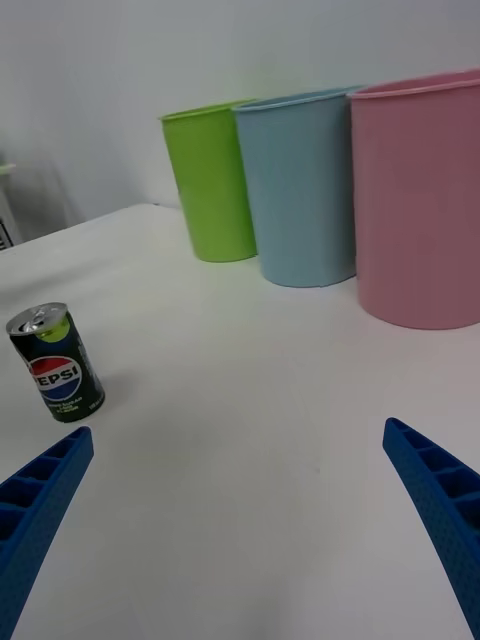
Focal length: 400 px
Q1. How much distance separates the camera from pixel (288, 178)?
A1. 45.3 cm

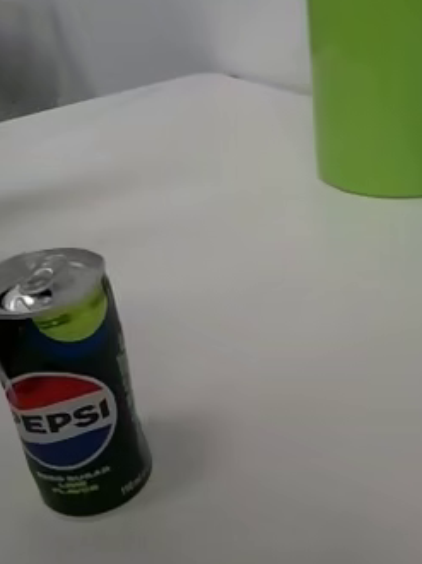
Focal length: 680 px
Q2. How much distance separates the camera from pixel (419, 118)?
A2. 50.5 cm

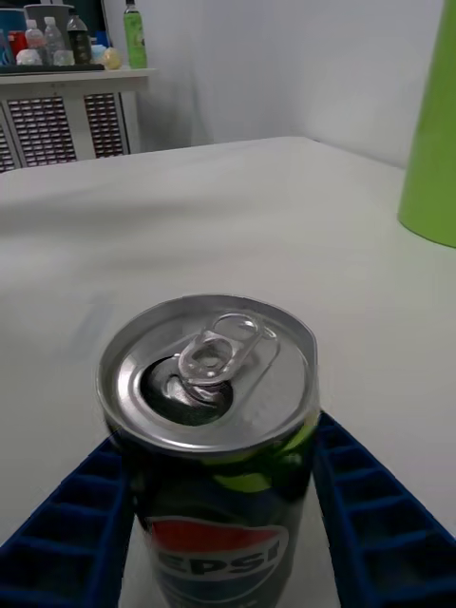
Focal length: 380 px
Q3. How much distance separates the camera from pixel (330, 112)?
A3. 71.9 cm

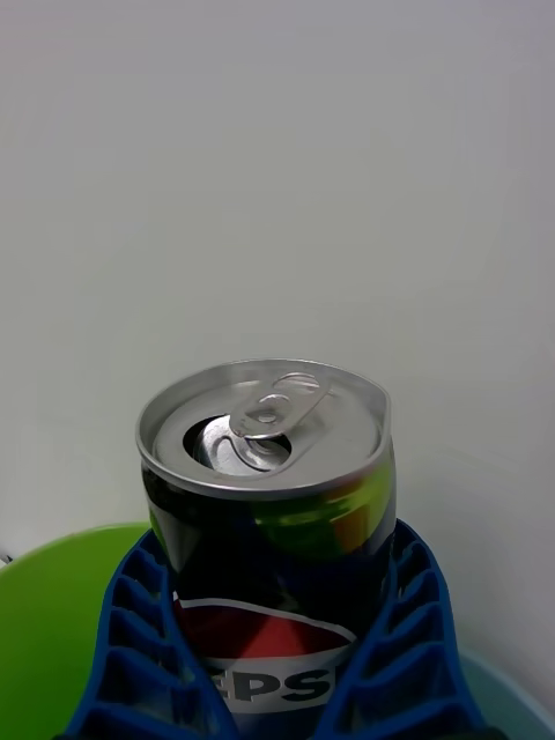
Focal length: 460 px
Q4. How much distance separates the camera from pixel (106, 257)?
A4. 28.2 cm

